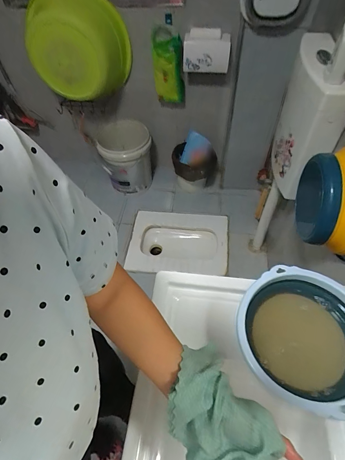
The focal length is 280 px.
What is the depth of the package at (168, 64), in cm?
140.4
